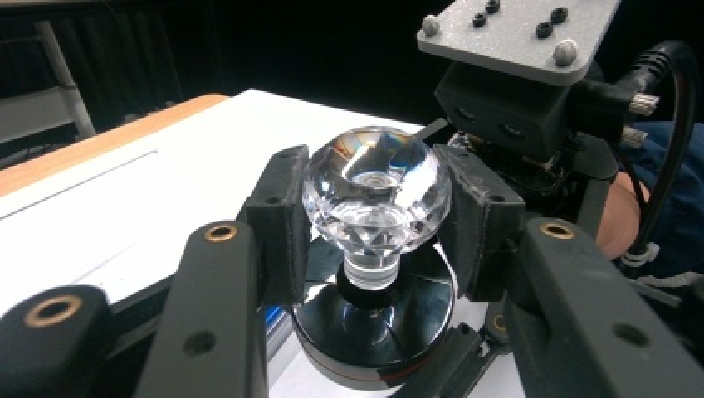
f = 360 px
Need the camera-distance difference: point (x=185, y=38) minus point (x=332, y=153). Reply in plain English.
About 113.9 cm further away.
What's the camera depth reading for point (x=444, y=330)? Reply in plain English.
The depth is 10.5 cm.
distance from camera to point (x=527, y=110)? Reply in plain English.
Depth: 12.5 cm.
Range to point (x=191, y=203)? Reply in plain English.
Roughly 35.0 cm.
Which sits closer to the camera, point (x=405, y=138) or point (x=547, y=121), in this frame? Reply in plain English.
Point (x=405, y=138) is in front.
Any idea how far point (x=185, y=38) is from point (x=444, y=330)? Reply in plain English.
140.9 cm
